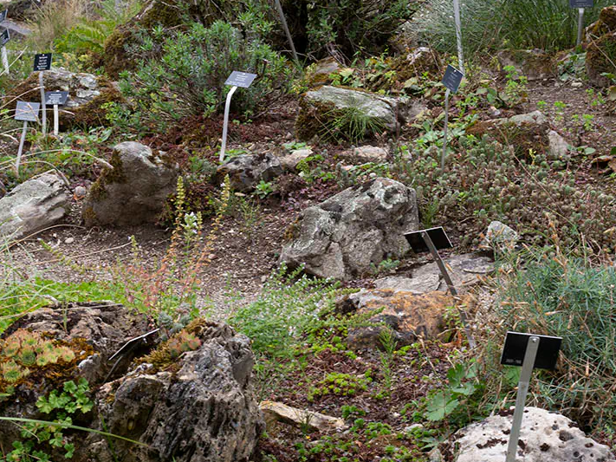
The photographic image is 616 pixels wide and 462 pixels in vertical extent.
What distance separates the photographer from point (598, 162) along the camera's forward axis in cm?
551

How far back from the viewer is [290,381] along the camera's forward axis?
12.2 ft

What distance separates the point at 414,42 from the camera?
7960 millimetres

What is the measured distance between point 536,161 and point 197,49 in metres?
2.51

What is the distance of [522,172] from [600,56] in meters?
1.80

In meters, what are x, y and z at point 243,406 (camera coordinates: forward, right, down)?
(2.87, -0.18, 0.50)

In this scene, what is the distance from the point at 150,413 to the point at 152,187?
3022mm

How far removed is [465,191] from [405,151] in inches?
23.2

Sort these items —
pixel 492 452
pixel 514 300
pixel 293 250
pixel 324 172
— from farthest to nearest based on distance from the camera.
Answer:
1. pixel 324 172
2. pixel 293 250
3. pixel 514 300
4. pixel 492 452

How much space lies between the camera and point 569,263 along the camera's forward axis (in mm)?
3477

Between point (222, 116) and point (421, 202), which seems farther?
point (222, 116)

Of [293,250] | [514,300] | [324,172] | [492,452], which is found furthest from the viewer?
[324,172]

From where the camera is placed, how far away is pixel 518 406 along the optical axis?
2480 millimetres

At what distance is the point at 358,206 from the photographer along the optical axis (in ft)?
15.9

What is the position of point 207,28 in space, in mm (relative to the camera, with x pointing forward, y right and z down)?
(7528, -737, -1500)

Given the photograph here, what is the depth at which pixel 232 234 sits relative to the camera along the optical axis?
17.9ft

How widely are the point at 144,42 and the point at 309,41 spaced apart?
1.20m

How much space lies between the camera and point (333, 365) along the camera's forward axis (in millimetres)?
3848

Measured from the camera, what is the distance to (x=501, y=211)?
4.97 meters

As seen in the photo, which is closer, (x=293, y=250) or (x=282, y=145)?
(x=293, y=250)

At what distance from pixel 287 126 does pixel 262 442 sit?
3.61 meters

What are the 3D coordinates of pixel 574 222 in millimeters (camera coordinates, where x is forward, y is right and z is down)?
(4702, 1272, -42)
